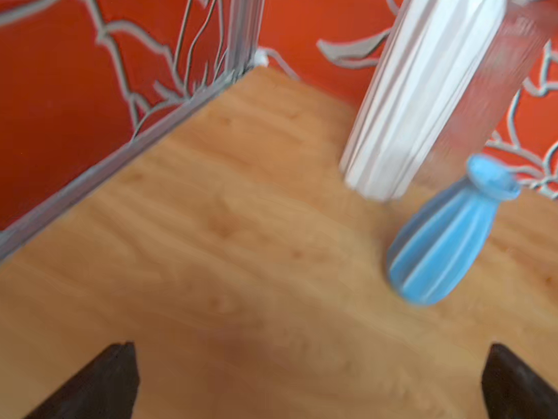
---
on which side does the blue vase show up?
right
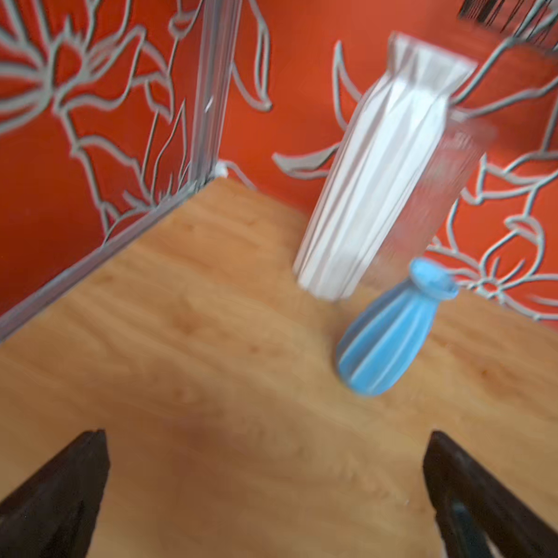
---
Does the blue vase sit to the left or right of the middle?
right
